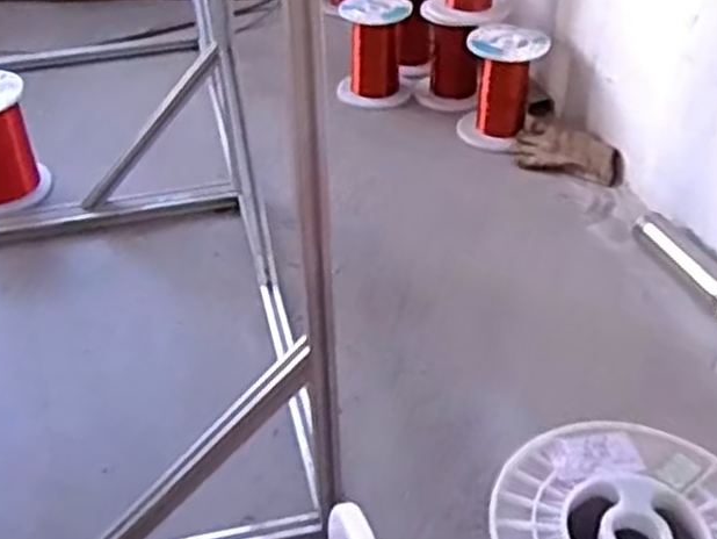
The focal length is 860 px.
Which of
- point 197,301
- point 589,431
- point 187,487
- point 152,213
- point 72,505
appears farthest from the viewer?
point 152,213

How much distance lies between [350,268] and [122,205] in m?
0.485

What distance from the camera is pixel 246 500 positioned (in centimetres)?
120.5

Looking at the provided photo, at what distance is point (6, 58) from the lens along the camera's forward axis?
2090 mm

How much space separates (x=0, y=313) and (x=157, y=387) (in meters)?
0.376

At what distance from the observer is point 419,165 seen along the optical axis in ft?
6.008

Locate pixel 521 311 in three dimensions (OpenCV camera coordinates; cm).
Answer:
(26.9, 6.9, 147.3)

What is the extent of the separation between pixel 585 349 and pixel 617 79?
0.567 metres

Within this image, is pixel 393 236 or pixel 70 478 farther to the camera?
pixel 393 236

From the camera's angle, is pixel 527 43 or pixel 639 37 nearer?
pixel 639 37

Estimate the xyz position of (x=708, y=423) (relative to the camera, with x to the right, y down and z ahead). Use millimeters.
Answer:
(478, 210, 1237)

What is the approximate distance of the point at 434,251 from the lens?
1.604 metres

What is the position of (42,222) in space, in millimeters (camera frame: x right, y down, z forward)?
(-633, -94, 1675)

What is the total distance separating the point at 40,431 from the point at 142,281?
13.78 inches

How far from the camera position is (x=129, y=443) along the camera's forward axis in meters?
1.328

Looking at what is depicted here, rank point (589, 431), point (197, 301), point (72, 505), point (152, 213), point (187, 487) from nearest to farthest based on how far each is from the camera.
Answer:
point (589, 431) → point (187, 487) → point (72, 505) → point (197, 301) → point (152, 213)

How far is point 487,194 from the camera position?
5.715 ft

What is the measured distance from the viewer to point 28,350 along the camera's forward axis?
57.90 inches

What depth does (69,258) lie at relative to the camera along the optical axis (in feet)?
5.381

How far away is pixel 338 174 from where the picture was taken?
1.795m

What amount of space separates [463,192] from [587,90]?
333 millimetres

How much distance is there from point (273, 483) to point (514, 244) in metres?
0.667
